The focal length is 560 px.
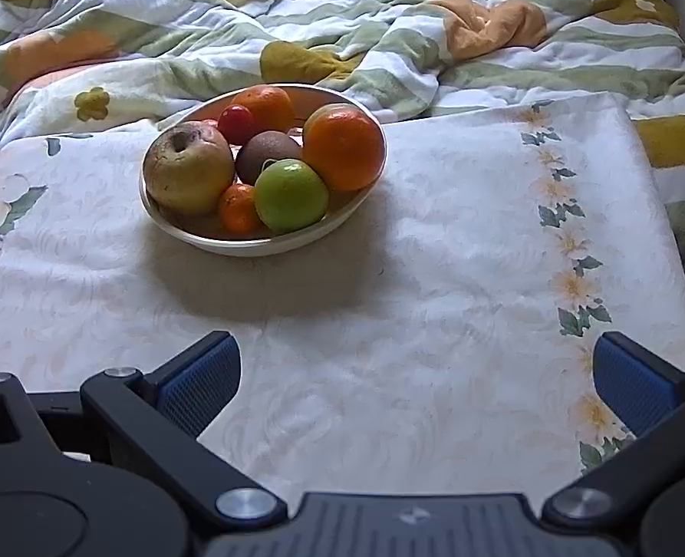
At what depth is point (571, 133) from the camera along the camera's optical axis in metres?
0.477

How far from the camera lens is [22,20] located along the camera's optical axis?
1.018m

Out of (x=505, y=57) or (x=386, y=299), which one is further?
(x=505, y=57)

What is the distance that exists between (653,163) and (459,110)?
325 mm

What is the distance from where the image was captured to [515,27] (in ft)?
3.023

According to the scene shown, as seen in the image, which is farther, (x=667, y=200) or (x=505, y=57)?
(x=505, y=57)

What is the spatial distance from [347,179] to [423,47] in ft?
1.860

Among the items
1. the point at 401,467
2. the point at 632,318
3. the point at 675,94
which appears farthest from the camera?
the point at 675,94

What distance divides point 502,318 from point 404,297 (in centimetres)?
6.7

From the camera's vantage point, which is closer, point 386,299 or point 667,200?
point 386,299

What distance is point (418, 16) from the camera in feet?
2.948

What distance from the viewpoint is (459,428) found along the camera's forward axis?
0.322 meters

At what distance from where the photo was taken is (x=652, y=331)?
33.6cm

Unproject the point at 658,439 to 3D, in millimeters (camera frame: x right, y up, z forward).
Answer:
(43, -24, 69)

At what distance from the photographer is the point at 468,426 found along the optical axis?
32.2cm

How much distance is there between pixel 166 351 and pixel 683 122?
63.9cm

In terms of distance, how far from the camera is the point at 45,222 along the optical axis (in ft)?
1.522

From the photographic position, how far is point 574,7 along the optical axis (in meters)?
0.966

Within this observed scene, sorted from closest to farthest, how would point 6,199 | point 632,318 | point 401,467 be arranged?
point 401,467, point 632,318, point 6,199

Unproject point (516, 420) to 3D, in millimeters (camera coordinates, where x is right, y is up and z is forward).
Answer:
(100, -86, 320)

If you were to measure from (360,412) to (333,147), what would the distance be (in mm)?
176

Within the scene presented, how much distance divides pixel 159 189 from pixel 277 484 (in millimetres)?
222

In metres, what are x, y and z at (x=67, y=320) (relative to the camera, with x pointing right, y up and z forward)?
(-0.207, -0.037, 0.395)
